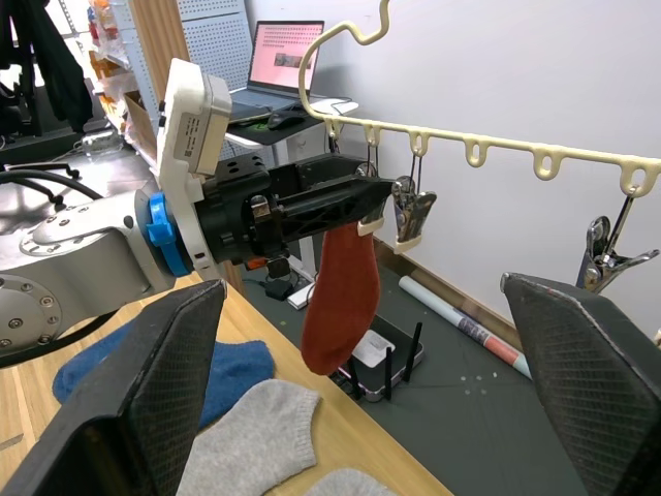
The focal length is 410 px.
Need depth of point (544,292) from the camera. Answer in cm. 9 cm
For this image, determine the depth of point (421,222). Answer in cm. 24 cm
What depth would a depth sensor at the camera report for point (644,460)? Answer in cm. 6 cm
Tell me how far into the scene point (575,359) sits, measured from the camera. Answer in cm. 7 cm
Quick check: how far is point (232,409) from point (575,359)? Answer in cm. 35 cm
